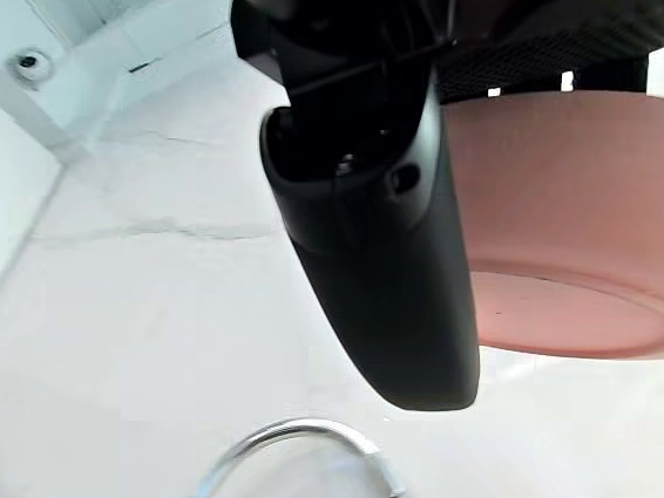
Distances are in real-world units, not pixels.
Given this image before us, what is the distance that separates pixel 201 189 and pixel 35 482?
0.462 m

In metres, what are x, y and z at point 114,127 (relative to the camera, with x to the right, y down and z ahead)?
(-0.533, -0.300, 0.916)

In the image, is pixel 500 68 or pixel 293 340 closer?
pixel 500 68

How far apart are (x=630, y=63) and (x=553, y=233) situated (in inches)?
1.53

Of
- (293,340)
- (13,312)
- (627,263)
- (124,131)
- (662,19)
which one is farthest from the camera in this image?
(124,131)

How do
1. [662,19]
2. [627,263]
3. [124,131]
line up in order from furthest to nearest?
[124,131], [627,263], [662,19]

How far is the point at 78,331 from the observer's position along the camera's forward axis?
1.784 ft

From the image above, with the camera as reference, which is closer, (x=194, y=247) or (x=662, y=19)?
(x=662, y=19)

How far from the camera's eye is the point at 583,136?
0.066 meters

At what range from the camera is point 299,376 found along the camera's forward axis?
40.3cm

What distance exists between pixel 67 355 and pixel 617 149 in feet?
2.116

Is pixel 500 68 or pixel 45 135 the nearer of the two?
pixel 500 68

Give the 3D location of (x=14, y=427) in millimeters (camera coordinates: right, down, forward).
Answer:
(-406, 229, 468)

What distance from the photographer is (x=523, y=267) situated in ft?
0.240

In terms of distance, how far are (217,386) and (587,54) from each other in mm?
456

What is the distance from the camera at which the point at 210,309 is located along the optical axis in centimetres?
50.0

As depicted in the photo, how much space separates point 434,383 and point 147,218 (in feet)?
2.272

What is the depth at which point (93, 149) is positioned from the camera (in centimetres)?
88.2

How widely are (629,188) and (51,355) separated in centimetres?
66.9

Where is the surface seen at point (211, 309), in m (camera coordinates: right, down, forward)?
(-0.165, 0.085, 0.499)

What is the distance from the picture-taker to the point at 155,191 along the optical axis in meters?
0.702

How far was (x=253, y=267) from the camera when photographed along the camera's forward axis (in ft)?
1.703

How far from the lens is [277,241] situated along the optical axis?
532 millimetres
